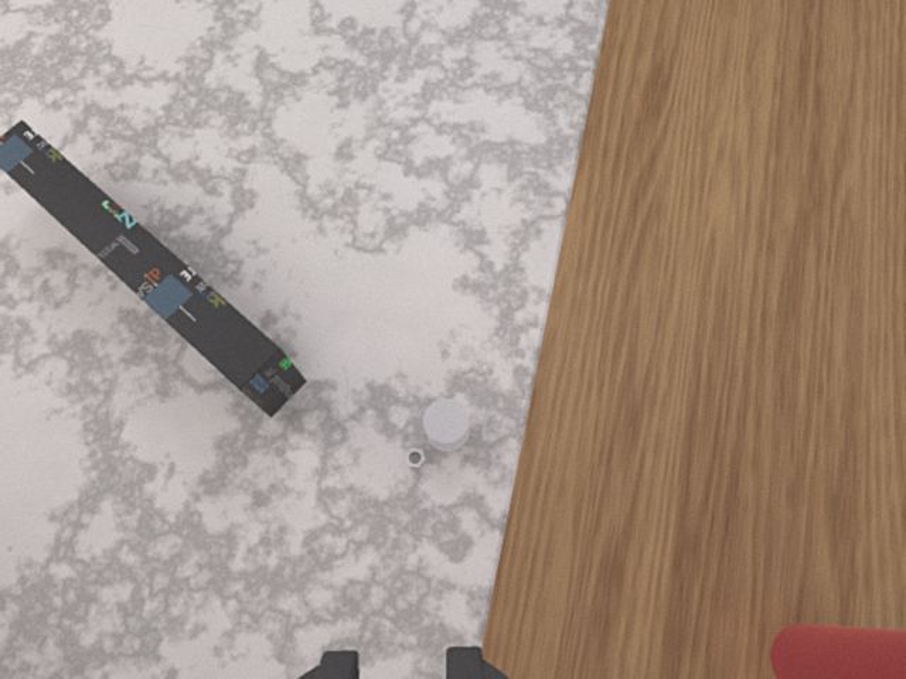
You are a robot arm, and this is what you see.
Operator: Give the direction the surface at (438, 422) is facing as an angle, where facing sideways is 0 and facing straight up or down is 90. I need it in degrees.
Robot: about 90 deg
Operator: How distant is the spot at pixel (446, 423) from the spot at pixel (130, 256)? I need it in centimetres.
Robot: about 18.2 cm
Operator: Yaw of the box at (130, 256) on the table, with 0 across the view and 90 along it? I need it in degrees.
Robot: about 41 deg
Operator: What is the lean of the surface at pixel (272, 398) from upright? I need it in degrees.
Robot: about 0 deg
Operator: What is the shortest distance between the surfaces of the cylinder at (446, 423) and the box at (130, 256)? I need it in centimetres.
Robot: about 7.1 cm
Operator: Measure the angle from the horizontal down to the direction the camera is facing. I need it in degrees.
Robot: about 69 deg
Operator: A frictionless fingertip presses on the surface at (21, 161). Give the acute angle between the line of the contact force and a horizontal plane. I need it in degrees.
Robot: about 90 deg
